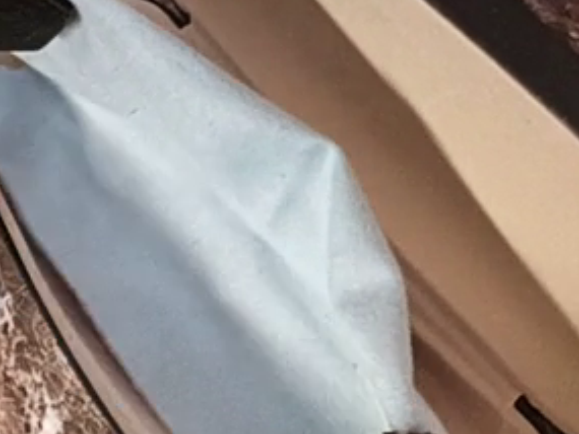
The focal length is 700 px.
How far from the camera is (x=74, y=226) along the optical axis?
0.136 meters

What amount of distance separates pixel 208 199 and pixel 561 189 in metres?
0.061

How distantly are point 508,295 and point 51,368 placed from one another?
0.140 m

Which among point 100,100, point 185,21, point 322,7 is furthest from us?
point 185,21

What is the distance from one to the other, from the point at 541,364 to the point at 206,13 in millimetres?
101

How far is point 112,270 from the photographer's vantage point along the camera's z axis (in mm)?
133

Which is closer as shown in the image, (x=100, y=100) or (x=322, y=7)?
(x=322, y=7)

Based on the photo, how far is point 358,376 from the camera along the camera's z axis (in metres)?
0.105

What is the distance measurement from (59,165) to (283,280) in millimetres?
55

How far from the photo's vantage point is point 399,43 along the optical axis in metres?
0.093

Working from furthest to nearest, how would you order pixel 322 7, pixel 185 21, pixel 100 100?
pixel 185 21
pixel 100 100
pixel 322 7

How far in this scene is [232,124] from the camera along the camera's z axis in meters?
0.116

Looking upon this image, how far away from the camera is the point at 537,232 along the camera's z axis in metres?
0.091

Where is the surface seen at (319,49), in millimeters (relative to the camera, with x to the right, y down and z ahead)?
(5, -28, 115)

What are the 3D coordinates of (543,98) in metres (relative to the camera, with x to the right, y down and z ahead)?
(0.030, -0.014, 0.077)

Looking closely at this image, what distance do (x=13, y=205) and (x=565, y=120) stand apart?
0.113m

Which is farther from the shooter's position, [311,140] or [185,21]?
[185,21]

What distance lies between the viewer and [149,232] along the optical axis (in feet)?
0.425

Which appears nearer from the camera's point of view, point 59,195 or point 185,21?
point 59,195

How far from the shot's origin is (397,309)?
107mm

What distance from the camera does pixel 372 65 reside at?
0.103 meters

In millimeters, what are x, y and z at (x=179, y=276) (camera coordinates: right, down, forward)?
(-20, 11, 127)

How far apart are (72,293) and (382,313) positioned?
0.212ft
